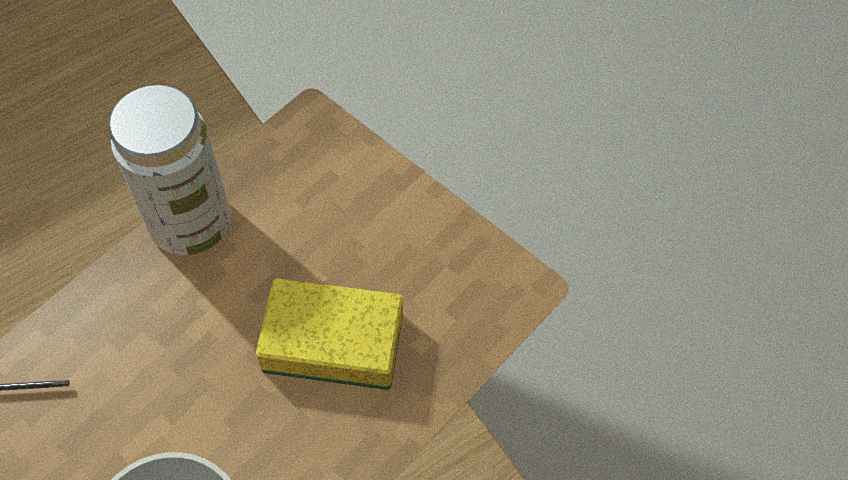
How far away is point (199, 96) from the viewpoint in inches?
33.35

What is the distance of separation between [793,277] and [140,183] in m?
1.25

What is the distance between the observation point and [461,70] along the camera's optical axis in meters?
1.85

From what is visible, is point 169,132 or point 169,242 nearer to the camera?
point 169,132

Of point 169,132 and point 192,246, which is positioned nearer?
point 169,132

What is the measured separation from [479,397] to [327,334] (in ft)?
2.85

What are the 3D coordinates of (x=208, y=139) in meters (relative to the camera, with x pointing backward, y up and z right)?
(-0.697, 0.068, -0.146)

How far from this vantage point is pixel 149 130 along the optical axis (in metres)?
0.67

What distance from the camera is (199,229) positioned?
2.439 ft

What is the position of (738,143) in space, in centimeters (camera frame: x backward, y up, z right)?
(-178.2, 16.7, 54.3)

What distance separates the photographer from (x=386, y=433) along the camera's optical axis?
2.326 ft

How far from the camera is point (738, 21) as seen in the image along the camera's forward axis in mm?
1916

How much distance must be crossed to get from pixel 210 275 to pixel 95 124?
6.80 inches

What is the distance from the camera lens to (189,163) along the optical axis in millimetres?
678

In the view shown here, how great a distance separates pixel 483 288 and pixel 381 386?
109 mm

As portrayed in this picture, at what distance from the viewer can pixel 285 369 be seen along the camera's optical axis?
716 mm

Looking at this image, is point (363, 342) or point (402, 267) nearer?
point (363, 342)
